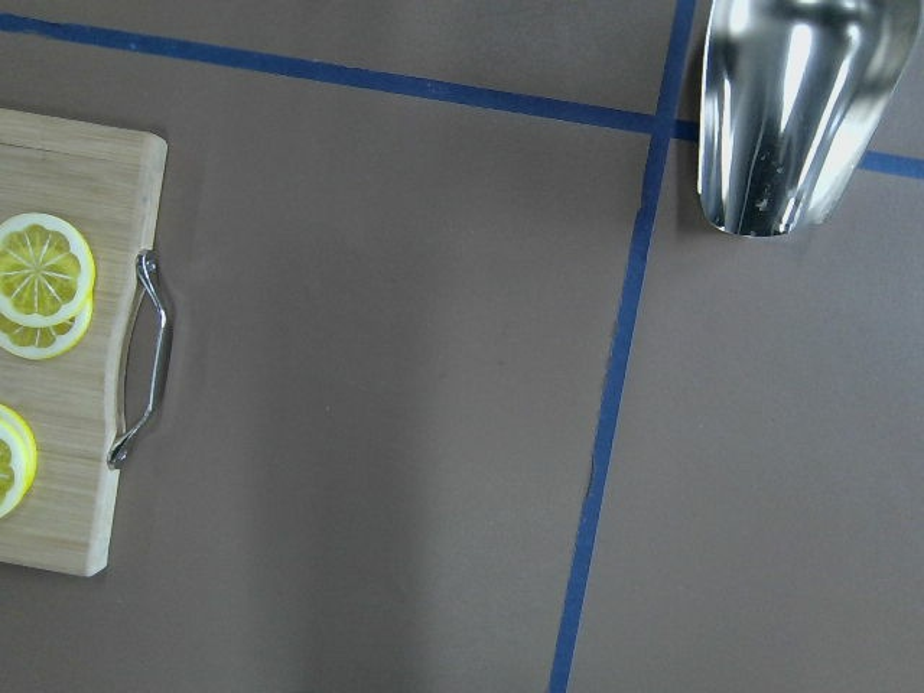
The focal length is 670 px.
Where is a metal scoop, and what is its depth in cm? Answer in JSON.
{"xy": [787, 109], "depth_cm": 33.0}
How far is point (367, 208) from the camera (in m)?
0.361
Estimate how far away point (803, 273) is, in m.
0.356
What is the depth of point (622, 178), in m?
0.356
